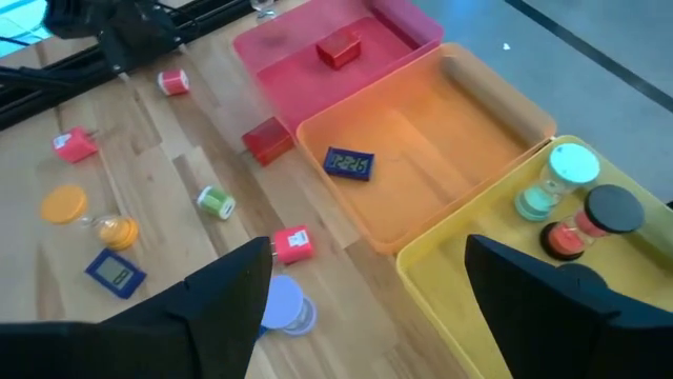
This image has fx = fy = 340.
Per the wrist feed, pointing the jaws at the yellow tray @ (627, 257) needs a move down.
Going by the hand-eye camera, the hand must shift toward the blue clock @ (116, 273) down.
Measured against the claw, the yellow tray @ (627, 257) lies right.
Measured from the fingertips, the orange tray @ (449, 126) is 40.3 cm away.
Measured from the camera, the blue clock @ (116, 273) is 40.2 cm away.
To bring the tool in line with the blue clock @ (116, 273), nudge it left.
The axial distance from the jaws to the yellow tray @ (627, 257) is 23.0 cm.
